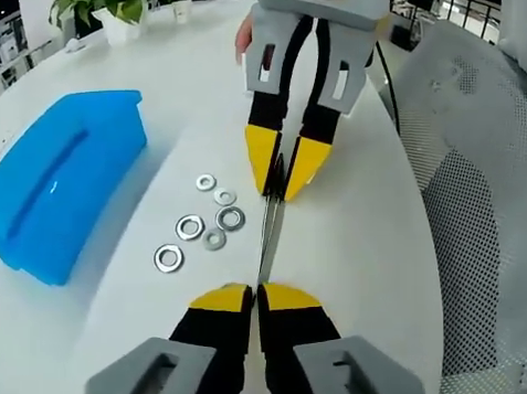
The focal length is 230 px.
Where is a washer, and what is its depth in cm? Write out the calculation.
Location: (199, 229)
Opposite edges: (179, 238), (200, 217)
Size in the image = sqrt((200 - 179)^2 + (238 - 217)^2) = 30 px
Actual size: about 1.9 cm
Distance from the camera = focal length * actual size / size in the image = 230 * 1.9 / 30 = 14.6 cm
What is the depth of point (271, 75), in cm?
13.5
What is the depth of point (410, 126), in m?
0.25
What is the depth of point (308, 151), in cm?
14.1
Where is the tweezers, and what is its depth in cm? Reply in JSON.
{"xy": [265, 238], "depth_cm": 14.5}
